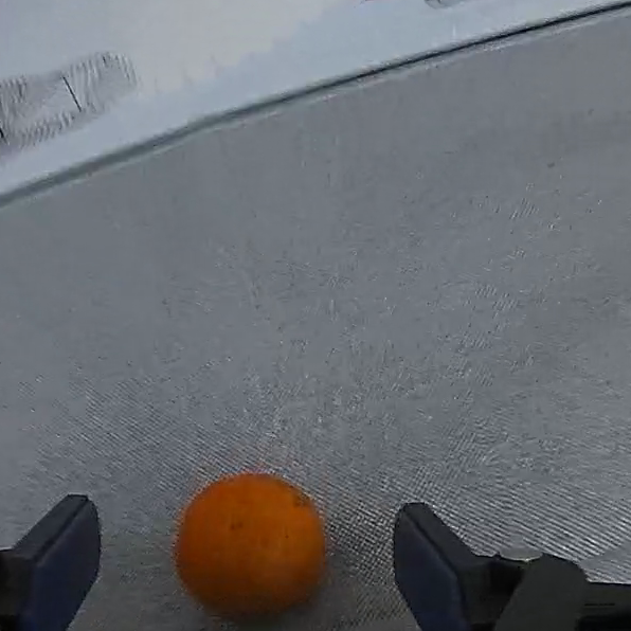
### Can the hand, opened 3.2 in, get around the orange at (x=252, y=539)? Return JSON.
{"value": true}

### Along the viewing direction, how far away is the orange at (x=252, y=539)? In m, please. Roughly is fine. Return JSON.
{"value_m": 0.19}

